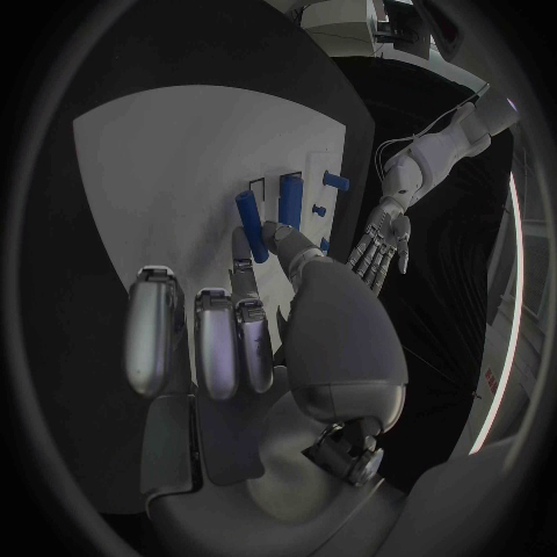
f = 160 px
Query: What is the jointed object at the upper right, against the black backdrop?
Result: A robot arm and hand
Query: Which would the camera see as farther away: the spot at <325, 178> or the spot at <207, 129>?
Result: I think the spot at <325, 178>.
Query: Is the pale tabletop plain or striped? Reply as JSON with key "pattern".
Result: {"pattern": "plain"}
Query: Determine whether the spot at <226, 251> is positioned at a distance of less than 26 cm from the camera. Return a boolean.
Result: true
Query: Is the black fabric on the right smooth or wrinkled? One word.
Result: Wrinkled
